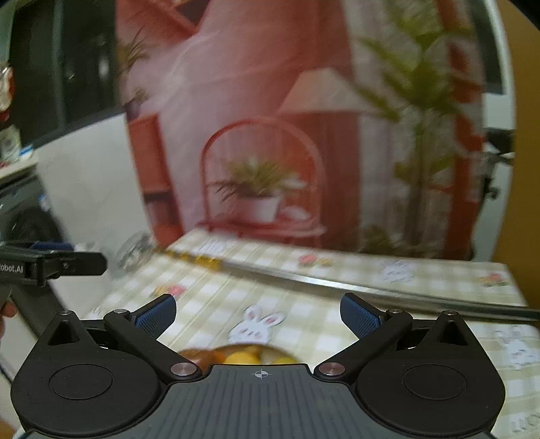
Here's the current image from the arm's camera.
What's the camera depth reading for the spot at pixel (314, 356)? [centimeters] About 33.3 cm.
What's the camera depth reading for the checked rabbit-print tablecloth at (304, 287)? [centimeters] About 46.3 cm.
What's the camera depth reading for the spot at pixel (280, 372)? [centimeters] About 5.7 cm.
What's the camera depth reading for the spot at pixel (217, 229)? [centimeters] About 91.5 cm.
